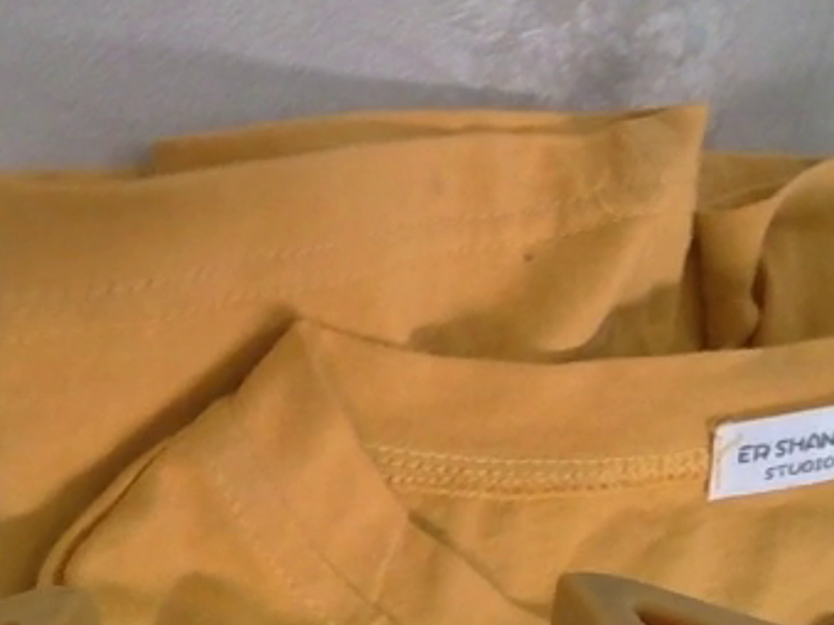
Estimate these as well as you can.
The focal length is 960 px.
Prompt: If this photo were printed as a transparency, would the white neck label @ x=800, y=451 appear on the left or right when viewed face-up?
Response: Right

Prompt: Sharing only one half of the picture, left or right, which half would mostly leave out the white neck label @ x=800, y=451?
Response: Left

